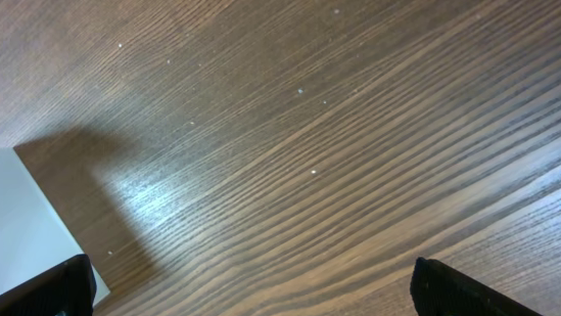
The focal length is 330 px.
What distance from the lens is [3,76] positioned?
1.046 ft

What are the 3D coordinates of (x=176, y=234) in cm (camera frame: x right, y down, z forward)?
(-9.9, 7.2, 31.0)

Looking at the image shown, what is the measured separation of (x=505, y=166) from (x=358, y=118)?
11.3 cm

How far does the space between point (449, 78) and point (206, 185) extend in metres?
0.215

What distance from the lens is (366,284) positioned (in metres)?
0.287

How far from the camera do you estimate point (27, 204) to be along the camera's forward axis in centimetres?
30.6

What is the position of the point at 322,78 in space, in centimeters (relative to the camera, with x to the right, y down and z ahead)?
(3.3, -6.4, 26.9)

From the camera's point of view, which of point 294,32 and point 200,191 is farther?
point 200,191

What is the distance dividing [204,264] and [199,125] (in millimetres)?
130

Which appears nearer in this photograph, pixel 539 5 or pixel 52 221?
pixel 539 5

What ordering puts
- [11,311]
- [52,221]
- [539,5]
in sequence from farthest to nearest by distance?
[52,221] > [539,5] > [11,311]

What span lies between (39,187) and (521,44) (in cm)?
44.5

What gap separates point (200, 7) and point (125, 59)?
86 millimetres

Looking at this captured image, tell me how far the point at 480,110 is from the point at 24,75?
0.415 meters

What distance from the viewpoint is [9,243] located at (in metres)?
0.272

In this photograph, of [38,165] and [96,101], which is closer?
[96,101]

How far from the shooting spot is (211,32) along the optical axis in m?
0.278

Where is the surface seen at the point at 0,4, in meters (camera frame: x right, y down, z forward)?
(-0.279, -0.153, 0.308)

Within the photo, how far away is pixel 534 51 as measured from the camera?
24.3 cm

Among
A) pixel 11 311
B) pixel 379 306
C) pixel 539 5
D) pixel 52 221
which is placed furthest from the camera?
pixel 52 221

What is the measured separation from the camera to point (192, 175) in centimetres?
29.9

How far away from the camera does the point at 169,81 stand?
0.290 meters

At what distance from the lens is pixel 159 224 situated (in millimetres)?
311
